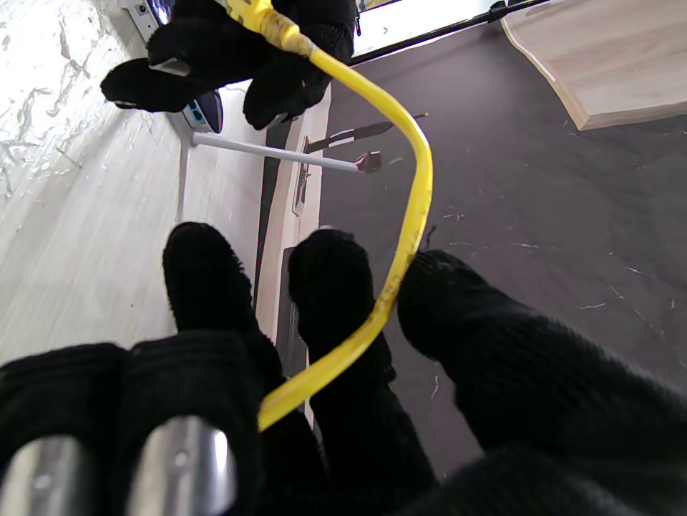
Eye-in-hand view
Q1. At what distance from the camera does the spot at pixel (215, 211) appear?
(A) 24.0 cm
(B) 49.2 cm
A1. B

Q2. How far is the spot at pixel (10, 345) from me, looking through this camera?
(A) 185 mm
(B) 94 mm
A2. A

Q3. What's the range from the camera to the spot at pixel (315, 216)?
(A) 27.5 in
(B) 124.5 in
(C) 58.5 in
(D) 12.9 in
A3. A

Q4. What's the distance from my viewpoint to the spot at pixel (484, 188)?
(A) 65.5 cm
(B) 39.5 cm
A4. A

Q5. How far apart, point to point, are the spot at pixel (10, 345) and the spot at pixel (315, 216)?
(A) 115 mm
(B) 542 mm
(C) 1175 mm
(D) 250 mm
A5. B

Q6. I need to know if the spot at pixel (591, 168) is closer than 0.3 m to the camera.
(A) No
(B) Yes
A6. A

